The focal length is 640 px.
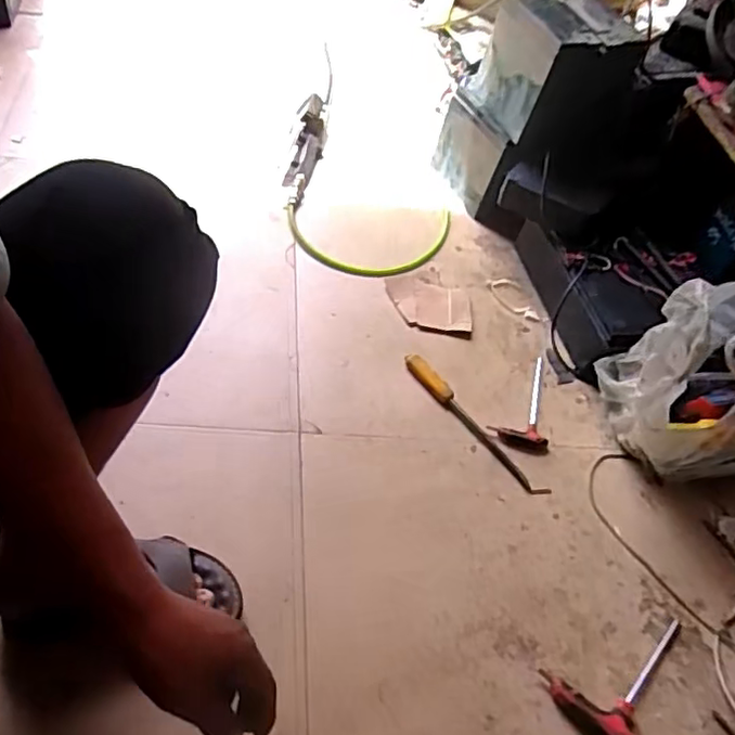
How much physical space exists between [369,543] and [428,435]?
0.649 ft

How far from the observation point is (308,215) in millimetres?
1276

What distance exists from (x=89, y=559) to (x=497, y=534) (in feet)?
2.070

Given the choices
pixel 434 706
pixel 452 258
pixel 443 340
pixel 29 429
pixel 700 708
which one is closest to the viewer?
pixel 29 429

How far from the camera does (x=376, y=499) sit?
0.893 meters

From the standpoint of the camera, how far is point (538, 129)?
1.185 meters

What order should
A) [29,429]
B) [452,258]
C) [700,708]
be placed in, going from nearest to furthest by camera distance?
[29,429] → [700,708] → [452,258]

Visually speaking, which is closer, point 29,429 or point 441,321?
point 29,429

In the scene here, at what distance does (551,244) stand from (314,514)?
0.660 metres

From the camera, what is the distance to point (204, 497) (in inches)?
32.59

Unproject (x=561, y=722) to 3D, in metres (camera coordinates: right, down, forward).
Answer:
(0.211, 0.411, 0.779)

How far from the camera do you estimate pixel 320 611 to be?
30.83 inches

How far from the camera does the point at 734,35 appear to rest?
1208 mm

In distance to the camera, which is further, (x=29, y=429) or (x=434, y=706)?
(x=434, y=706)

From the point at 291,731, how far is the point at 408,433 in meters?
0.434

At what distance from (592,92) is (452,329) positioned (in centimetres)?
44.2

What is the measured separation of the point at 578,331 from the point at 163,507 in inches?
28.05

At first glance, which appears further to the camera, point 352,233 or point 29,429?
point 352,233

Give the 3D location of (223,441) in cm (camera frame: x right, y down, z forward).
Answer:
(-21.2, 10.9, 89.3)

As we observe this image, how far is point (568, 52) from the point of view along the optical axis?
1107 mm

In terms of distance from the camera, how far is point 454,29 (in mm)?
1617

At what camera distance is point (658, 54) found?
122.2cm

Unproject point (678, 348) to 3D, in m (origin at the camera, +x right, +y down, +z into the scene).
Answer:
(0.353, -0.018, 0.855)
